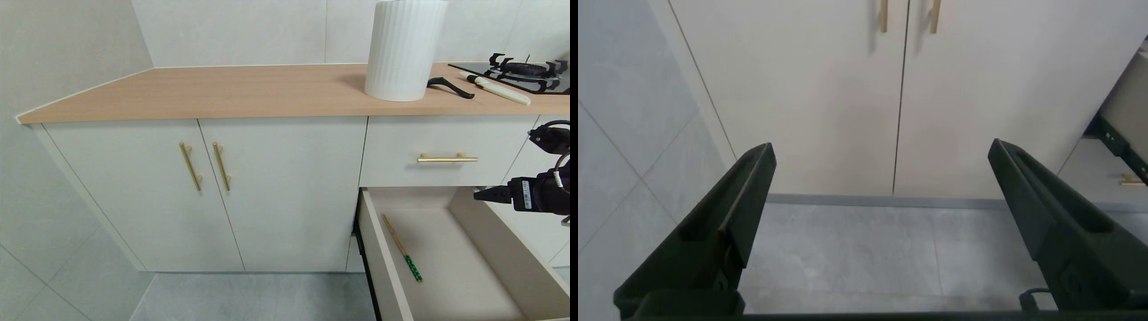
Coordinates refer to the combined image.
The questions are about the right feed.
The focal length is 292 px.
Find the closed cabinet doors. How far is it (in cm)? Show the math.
Pixel: (800, 89)
Edges: (711, 97), (899, 97)
Size in the image = 899 - 711 = 188 px
Actual size ≈ 38.3 cm
Distance from the camera = focal length × actual size / size in the image = 292 × 38.3 / 188 = 59.5 cm
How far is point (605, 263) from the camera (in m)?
0.406
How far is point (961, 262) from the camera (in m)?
0.758
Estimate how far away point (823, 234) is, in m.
0.835
